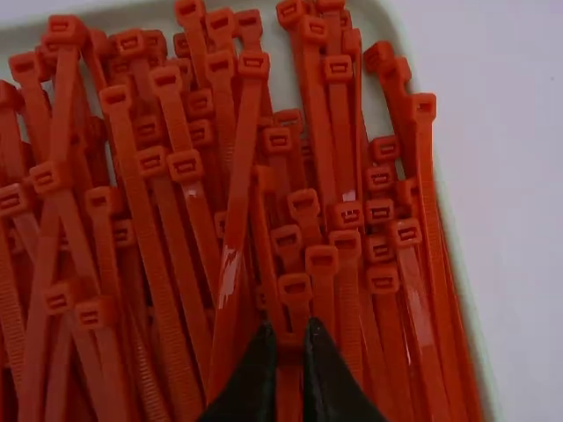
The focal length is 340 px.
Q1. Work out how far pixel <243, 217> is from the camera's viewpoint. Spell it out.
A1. Ten centimetres.

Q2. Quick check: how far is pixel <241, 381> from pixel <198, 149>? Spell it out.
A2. Seven centimetres.

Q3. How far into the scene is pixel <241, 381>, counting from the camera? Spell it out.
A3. Six centimetres.

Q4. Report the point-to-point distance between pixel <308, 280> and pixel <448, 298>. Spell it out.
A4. Five centimetres.

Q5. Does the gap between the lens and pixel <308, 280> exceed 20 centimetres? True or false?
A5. False.

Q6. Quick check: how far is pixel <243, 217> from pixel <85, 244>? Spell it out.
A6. Five centimetres.

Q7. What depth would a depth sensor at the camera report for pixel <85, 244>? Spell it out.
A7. Ten centimetres.

